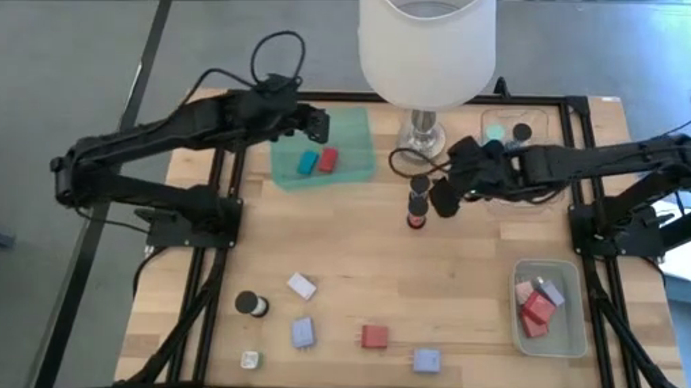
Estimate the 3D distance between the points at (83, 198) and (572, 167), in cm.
77.8
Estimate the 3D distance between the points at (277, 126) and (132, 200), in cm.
30.7
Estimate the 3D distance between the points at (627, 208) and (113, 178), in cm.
95.3
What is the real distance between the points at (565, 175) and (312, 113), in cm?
43.9
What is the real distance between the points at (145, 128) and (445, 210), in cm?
51.3
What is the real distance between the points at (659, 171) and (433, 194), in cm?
35.8
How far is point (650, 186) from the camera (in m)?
0.773
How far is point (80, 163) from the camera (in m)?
0.648
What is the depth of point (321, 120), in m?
0.766
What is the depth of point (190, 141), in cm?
67.2
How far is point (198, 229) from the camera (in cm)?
94.7
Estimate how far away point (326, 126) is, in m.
0.777
